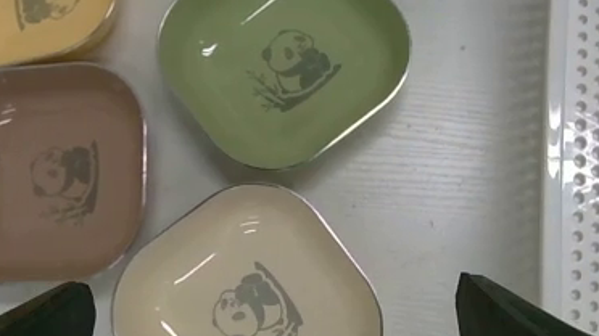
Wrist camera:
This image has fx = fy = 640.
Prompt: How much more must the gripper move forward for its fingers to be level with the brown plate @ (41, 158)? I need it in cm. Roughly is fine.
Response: Approximately 23 centimetres

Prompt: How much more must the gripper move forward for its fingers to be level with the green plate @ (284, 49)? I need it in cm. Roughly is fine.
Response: Approximately 28 centimetres

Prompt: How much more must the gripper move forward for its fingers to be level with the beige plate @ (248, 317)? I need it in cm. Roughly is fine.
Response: Approximately 13 centimetres

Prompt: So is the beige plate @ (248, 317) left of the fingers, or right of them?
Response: Left

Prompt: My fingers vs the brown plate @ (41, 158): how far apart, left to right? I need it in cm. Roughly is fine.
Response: 17 centimetres to the left

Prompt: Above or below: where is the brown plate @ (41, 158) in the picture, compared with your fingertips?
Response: Above

